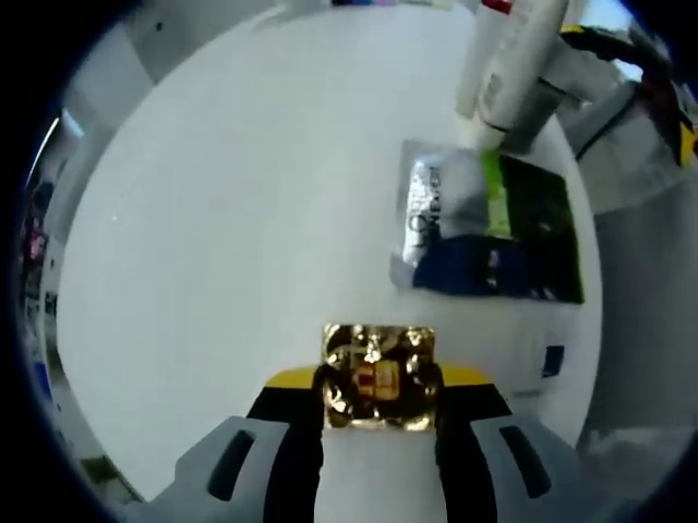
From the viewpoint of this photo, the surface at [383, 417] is 11.1 cm away.
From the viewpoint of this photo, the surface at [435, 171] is 15.2 cm away.
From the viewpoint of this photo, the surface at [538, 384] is 11.4 cm away.
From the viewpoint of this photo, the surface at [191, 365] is 12.1 cm away.
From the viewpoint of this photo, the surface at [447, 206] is 14.4 cm away.
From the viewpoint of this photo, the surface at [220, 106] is 19.8 cm away.
